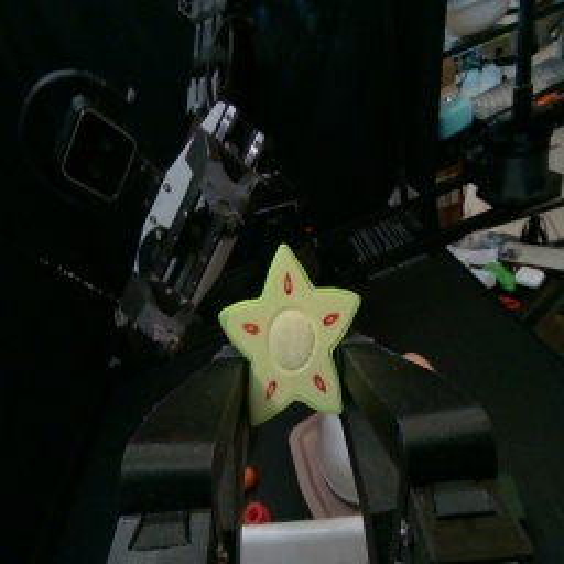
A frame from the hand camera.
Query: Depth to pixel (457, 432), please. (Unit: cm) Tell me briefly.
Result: It's roughly 7 cm from the lens.
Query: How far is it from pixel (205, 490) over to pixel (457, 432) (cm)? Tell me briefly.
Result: Looks like 5 cm.
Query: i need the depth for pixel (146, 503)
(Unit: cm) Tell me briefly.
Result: I'd say 7 cm.
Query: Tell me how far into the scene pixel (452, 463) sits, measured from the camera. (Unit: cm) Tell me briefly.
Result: Approximately 7 cm.
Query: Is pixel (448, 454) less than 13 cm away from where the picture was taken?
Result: yes
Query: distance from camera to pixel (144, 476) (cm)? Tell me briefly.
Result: It's roughly 7 cm from the lens.
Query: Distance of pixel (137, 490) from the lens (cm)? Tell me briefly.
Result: 7 cm from the camera.
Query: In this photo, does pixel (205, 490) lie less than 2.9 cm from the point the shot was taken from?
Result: no
